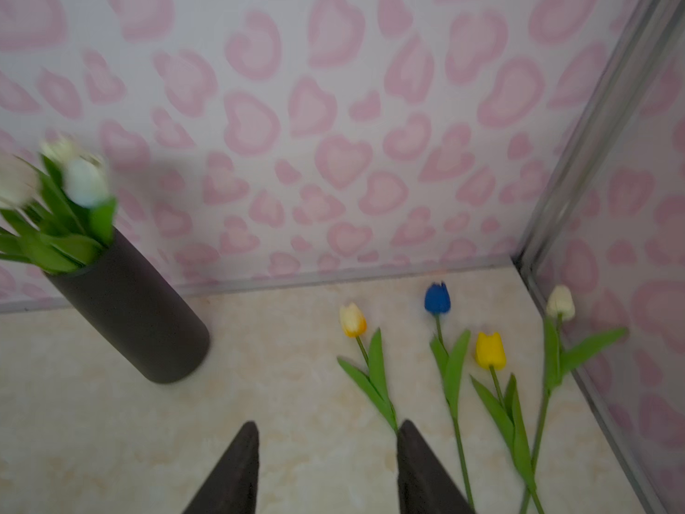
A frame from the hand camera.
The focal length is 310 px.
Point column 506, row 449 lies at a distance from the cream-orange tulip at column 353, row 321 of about 21.8cm.
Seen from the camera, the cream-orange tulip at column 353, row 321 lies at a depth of 43.1cm.
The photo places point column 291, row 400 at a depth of 39.6cm.
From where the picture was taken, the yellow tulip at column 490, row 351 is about 39.7cm away.
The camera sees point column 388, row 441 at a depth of 36.4cm.
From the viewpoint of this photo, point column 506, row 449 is 35.5cm away.
